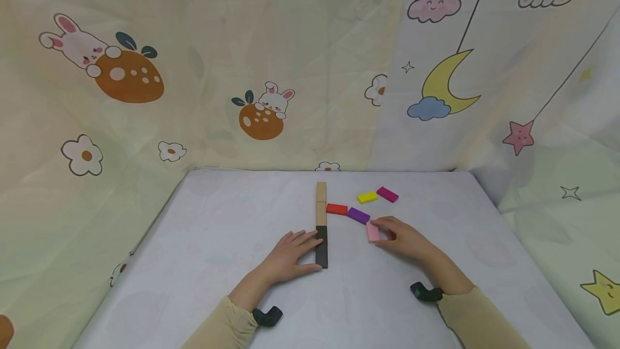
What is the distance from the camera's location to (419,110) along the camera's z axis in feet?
2.011

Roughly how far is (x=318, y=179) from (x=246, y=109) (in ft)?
1.077

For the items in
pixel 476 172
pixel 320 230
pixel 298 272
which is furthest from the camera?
pixel 476 172

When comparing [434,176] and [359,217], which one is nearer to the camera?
[359,217]

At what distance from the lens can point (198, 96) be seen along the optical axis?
0.607 meters

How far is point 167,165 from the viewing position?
2.319ft

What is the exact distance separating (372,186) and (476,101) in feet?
1.227

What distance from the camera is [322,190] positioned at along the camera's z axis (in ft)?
2.348

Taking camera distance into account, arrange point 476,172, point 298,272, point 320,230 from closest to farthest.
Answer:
point 298,272 < point 320,230 < point 476,172

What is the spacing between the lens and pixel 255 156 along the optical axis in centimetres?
75.2

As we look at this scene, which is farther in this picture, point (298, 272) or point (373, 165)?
point (373, 165)

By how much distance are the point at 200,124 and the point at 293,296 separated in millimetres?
574

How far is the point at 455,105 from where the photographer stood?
59.5cm

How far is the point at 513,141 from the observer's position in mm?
622

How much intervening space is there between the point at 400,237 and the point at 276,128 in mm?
453

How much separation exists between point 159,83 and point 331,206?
0.565 meters

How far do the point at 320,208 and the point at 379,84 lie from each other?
40.1cm

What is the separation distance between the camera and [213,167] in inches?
32.36

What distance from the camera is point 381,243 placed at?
1.869ft

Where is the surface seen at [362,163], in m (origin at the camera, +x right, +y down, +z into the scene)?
(0.187, -0.039, 0.786)

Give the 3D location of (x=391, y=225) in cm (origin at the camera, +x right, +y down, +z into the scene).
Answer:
(20.9, 14.3, 56.9)

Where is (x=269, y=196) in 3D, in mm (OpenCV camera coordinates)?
(-125, 78, 721)

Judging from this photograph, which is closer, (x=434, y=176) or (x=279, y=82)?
(x=279, y=82)
